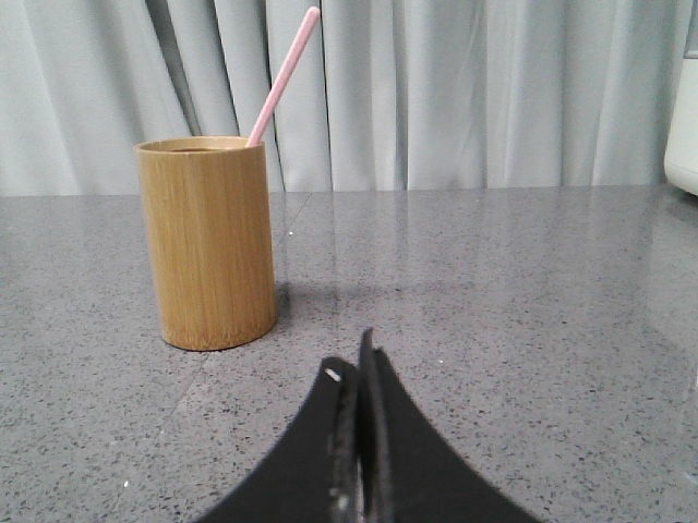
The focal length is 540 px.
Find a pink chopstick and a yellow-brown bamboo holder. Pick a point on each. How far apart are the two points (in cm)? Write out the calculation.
Pink chopstick: pixel (311, 19), depth ≈ 32.5 cm
Yellow-brown bamboo holder: pixel (204, 196), depth ≈ 32.2 cm
Difference in the image plane ≈ 12.5 cm
Depth difference = 32.5 - 32.2 = 0.3 cm
Total distance = √(difference in the image plane² + depth difference²) = √(12.5² + 0.3²) = 12.5 cm
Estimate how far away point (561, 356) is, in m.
0.33
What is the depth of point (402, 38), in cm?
73.1
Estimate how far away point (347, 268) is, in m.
0.49
